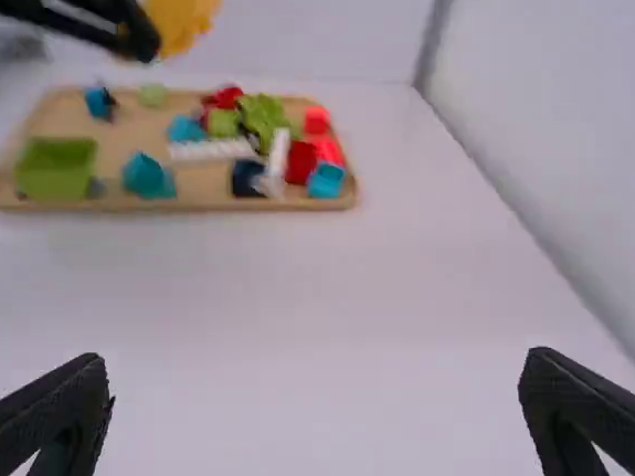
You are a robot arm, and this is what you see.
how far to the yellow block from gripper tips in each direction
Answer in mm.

63 mm left, 73 mm up, 153 mm forward.

